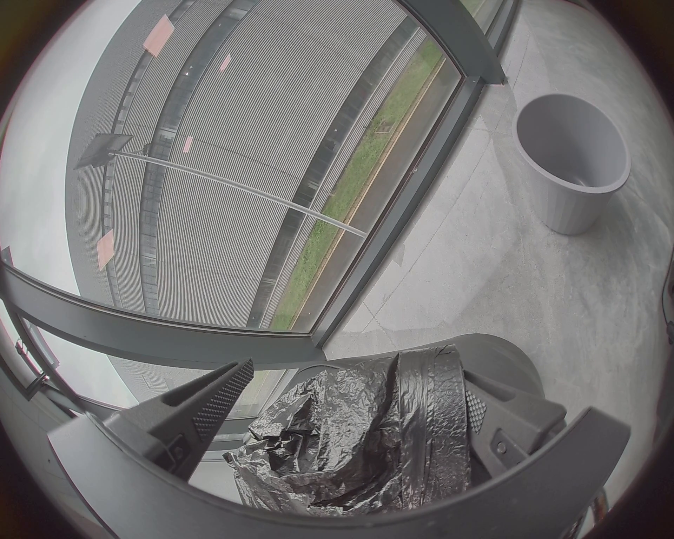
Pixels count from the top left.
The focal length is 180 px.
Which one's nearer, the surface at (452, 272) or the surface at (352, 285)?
The surface at (452, 272)

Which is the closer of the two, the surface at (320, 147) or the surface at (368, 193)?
The surface at (320, 147)

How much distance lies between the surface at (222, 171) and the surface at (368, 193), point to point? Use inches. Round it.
~18in

